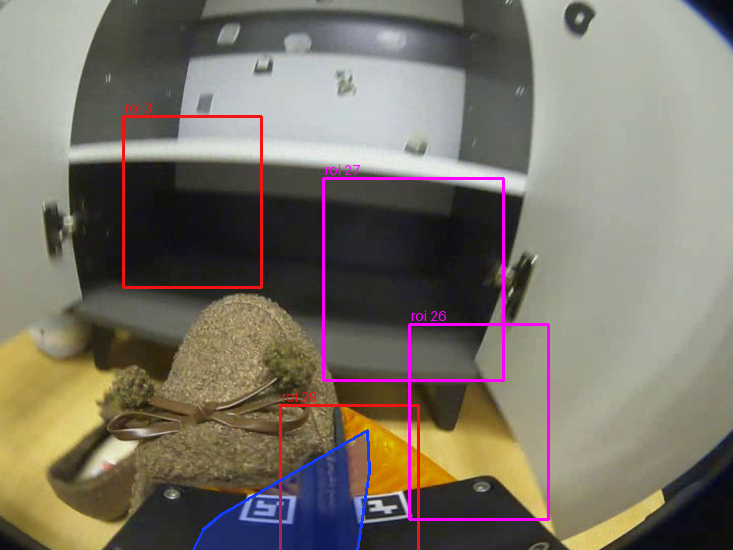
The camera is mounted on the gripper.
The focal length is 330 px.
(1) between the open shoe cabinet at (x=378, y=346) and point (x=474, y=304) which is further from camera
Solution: Point (x=474, y=304)
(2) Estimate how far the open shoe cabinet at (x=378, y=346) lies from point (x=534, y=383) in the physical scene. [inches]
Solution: Approximately 6.5 inches
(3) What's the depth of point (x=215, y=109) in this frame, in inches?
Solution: Approximately 16.8 inches
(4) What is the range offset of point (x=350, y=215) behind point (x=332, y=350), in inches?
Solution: Approximately 6.8 inches
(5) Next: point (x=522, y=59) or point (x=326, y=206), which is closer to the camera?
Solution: Point (x=522, y=59)
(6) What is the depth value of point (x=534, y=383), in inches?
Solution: Approximately 8.6 inches
